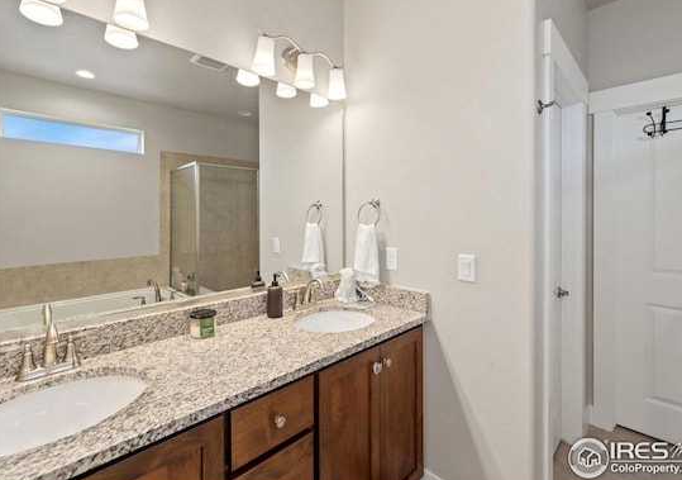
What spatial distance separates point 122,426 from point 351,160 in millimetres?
1628

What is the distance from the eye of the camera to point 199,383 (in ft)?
3.06

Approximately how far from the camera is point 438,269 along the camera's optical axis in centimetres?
163

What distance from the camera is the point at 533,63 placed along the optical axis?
1.34 m

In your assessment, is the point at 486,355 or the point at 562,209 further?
the point at 562,209

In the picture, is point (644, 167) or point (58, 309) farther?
point (644, 167)

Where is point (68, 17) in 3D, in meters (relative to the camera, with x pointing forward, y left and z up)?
(1.07, 0.94, 0.77)

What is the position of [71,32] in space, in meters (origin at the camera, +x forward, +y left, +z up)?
(1.08, 0.94, 0.72)

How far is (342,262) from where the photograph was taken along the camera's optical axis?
6.64 feet

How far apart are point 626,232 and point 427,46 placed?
167 centimetres

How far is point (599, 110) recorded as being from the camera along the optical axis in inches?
85.3

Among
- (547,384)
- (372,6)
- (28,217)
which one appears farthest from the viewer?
(372,6)

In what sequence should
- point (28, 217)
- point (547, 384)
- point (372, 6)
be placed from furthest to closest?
point (372, 6) → point (547, 384) → point (28, 217)

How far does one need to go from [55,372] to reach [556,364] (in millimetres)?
2339

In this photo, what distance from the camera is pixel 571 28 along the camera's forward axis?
1833 millimetres

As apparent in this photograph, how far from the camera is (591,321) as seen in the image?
89.8 inches

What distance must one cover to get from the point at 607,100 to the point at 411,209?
1.51 m

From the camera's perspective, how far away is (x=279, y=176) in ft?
5.90

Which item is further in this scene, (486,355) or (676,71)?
(676,71)

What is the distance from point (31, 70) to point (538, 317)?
2057mm

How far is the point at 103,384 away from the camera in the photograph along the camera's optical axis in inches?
38.8

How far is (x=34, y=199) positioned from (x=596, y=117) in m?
2.92

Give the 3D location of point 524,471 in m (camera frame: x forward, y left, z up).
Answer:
(1.41, -0.72, -0.92)
